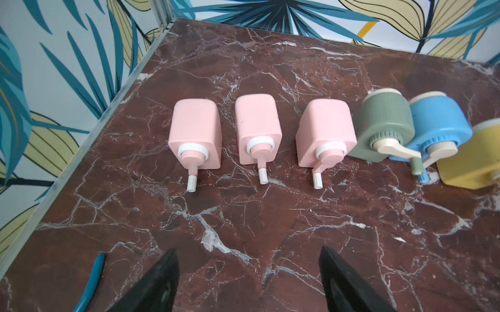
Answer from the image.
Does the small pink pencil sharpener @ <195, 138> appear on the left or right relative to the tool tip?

Left for the small pink pencil sharpener @ <195, 138>.

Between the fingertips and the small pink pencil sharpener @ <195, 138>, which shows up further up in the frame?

The small pink pencil sharpener @ <195, 138> is further up in the frame.

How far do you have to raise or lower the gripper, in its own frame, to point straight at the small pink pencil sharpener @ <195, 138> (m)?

Estimate: 0.014 meters up.

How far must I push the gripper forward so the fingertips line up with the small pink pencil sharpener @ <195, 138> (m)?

I'd say 0.124 meters.

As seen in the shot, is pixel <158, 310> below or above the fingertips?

Pixel <158, 310> appears below the fingertips in the shot.

